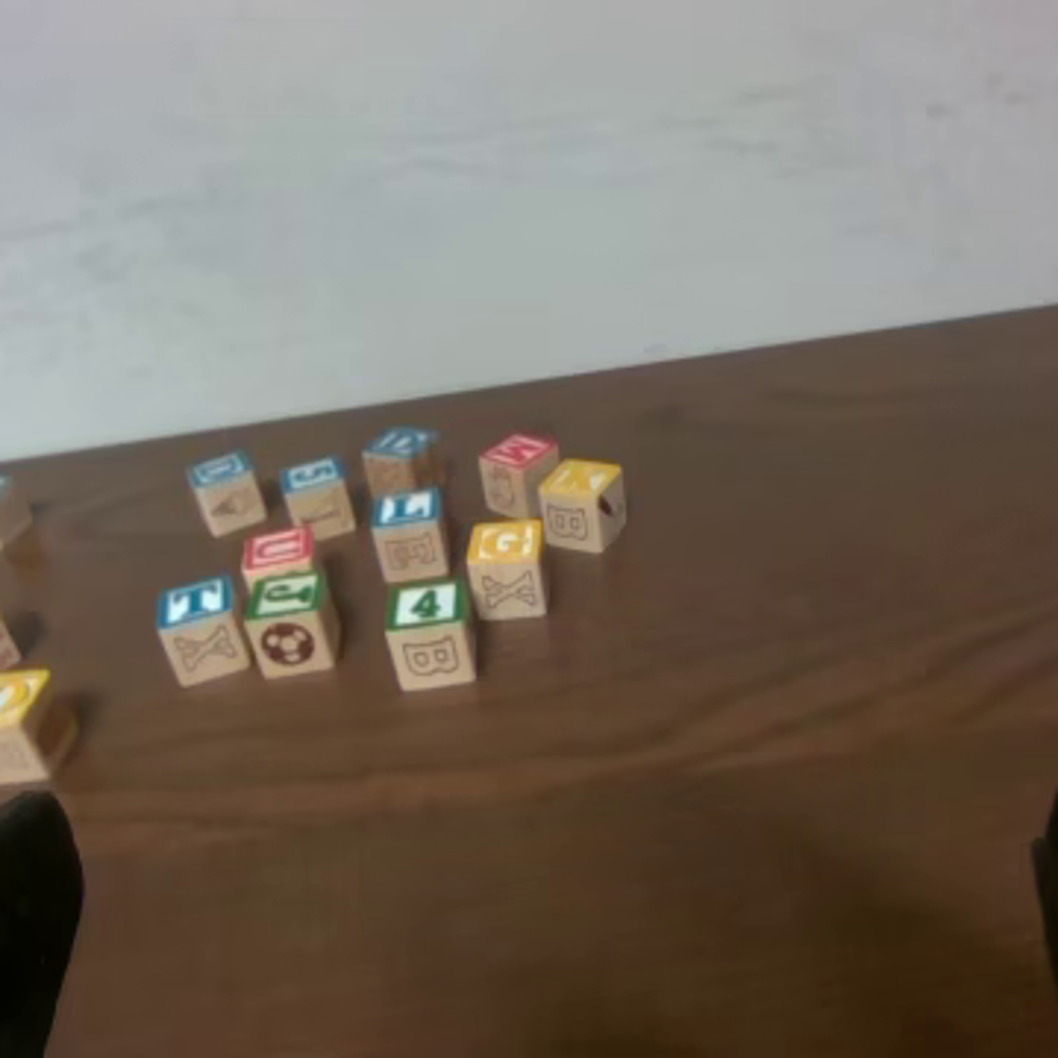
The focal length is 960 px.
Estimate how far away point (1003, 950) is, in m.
0.254
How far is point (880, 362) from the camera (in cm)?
58.3
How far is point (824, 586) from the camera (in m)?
0.400
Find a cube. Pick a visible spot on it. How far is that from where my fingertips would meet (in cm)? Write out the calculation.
Where the fingertips would meet: at (537, 874), depth ≈ 9.5 cm
Cube: at (427, 630), depth ≈ 36.2 cm
Forward = object depth - fingertip depth = 36.2 - 9.5 = 26.7 cm
Right of the fingertips ≈ -4.2 cm
Down from the fingertips ≈ 0.5 cm
Distance = sqrt(forward^2 + right^2 + down^2) = sqrt(26.7^2 + (-4.2)^2 + 0.5^2) = 27.0 cm
